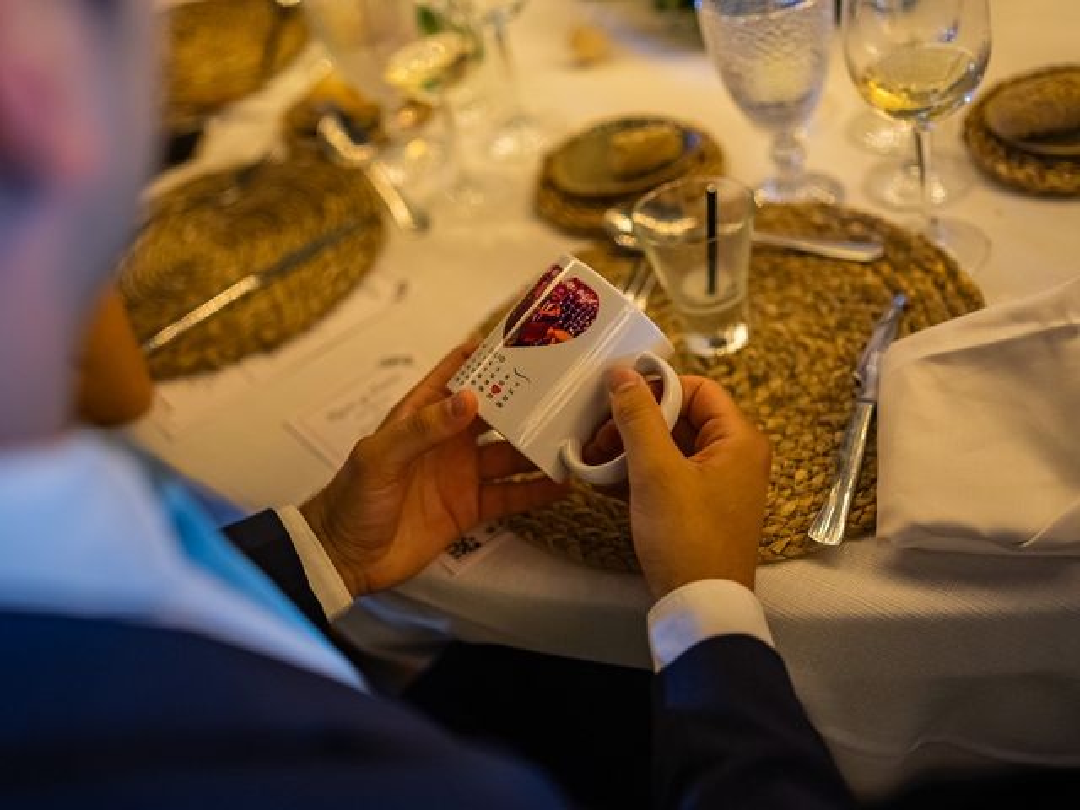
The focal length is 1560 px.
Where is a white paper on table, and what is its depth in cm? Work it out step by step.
Location: (272, 365)
Edges: (157, 422), (407, 284)
Size in the image = sqrt((407 - 157)^2 + (422 - 284)^2) = 286 px
Physical size: about 20.5 cm
Distance from the camera = focal length * physical size / size in the image = 1560 * 20.5 / 286 = 111.8 cm
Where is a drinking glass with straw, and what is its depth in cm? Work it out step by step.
Location: (701, 257)
Edges: (685, 178), (719, 355)
Size in the image = sqrt((719 - 685)^2 + (355 - 178)^2) = 180 px
Physical size: about 11.3 cm
Distance from the camera = focal length * physical size / size in the image = 1560 * 11.3 / 180 = 97.9 cm
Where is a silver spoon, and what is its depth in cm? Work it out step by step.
Location: (814, 247)
Edges: (604, 223), (881, 253)
Size in the image = sqrt((881 - 604)^2 + (253 - 223)^2) = 279 px
Physical size: about 19.3 cm
Distance from the camera = focal length * physical size / size in the image = 1560 * 19.3 / 279 = 107.9 cm
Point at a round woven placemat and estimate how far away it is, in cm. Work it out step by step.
Location: (783, 375)
Edges: (594, 564), (918, 237)
Size in the image = sqrt((918 - 594)^2 + (564 - 237)^2) = 460 px
Physical size: about 28.3 cm
Distance from the camera = focal length * physical size / size in the image = 1560 * 28.3 / 460 = 96.0 cm
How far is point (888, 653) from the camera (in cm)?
83.2
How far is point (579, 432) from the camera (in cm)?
87.0
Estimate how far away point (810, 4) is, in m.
1.020
